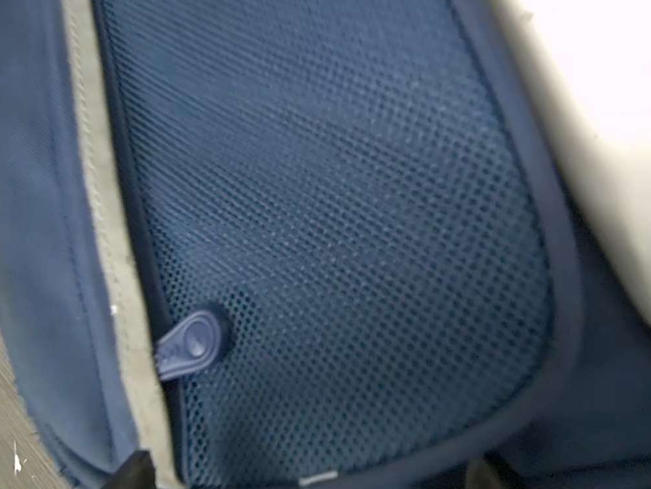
the bag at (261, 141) less than 30 mm from the end effector fingertips
no
